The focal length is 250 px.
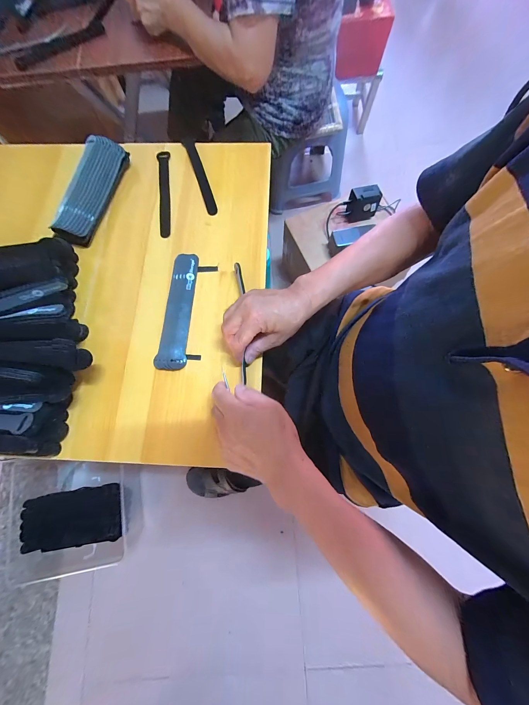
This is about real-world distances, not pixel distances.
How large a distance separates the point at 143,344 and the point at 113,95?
1.463 metres

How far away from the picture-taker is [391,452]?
31.0cm

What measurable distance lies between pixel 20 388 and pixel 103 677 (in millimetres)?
904

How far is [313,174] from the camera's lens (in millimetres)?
1125

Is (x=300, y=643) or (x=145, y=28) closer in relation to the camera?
(x=145, y=28)

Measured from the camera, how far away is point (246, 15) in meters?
0.430

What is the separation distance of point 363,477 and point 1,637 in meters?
1.118

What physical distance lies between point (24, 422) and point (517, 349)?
509mm

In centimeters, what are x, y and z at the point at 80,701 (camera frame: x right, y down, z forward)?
(-47.7, 90.5, 66.0)

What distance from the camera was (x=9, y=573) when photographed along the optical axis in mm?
752

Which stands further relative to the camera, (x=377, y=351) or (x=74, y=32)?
(x=74, y=32)

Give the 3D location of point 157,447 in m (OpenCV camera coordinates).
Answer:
(-0.151, 0.134, 0.359)

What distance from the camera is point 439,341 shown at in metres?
0.226

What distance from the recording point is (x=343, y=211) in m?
0.747

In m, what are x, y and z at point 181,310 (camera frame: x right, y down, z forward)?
(-0.137, -0.069, 0.419)

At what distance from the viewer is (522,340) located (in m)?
0.167

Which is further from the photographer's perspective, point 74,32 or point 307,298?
point 74,32

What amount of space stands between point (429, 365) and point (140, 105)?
1.694m

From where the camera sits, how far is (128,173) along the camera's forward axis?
1.620 feet

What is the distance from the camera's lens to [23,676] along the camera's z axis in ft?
2.261

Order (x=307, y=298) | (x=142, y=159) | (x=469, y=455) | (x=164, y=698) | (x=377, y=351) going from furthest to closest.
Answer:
(x=164, y=698), (x=142, y=159), (x=307, y=298), (x=377, y=351), (x=469, y=455)

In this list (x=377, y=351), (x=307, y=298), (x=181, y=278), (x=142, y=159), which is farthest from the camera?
(x=142, y=159)

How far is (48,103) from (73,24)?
18.7 centimetres
